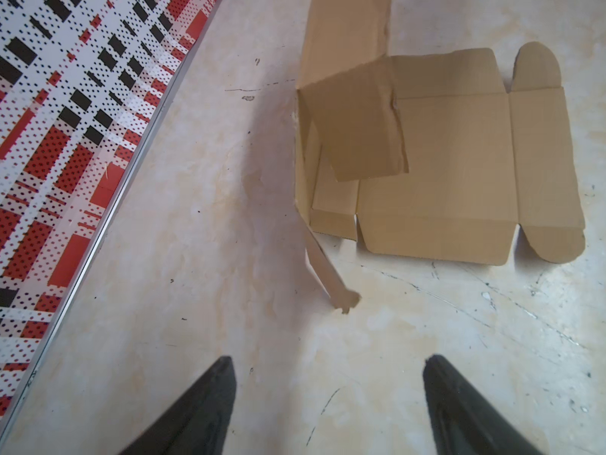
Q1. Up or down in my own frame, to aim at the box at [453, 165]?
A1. up

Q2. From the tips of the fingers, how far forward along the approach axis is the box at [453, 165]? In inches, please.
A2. 6.8

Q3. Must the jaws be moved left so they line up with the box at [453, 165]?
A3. Nope.

